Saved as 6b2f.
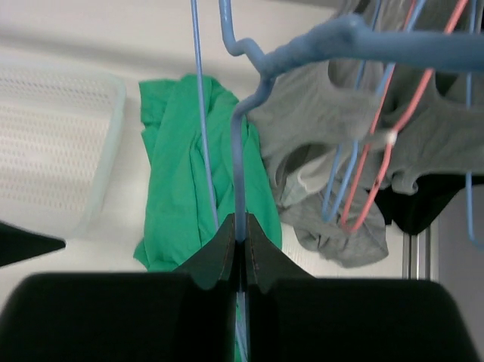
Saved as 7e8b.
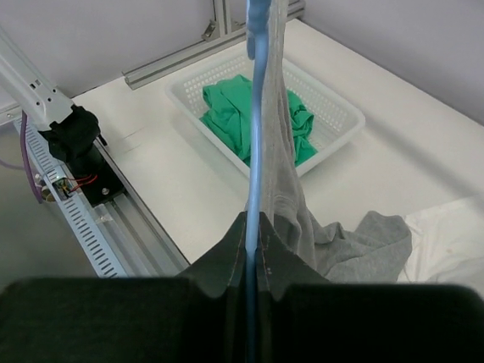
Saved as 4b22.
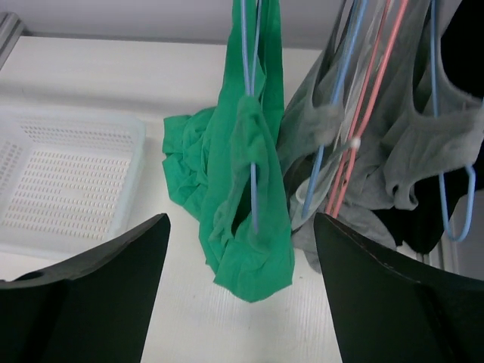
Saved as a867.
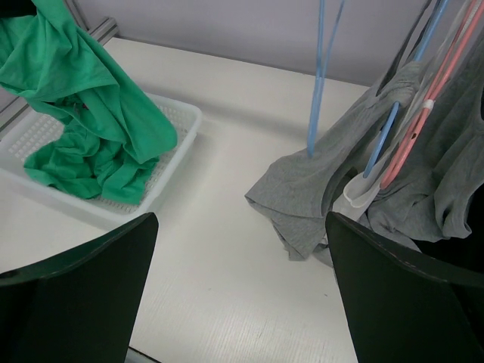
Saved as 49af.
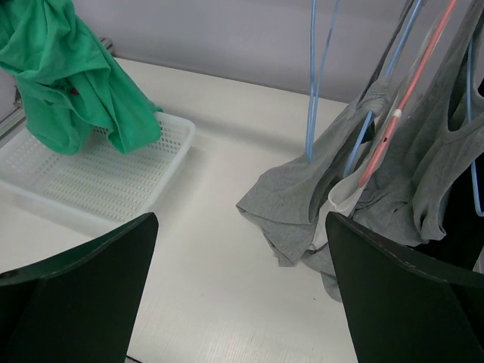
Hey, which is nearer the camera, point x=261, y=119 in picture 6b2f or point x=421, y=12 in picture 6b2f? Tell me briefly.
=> Going with point x=421, y=12 in picture 6b2f.
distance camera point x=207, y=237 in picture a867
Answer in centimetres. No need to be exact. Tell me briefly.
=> 54 centimeters.
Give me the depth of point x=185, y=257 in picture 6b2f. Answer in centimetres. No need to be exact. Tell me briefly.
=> 47 centimeters, roughly.
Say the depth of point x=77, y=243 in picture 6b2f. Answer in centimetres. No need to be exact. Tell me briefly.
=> About 50 centimeters from the camera.
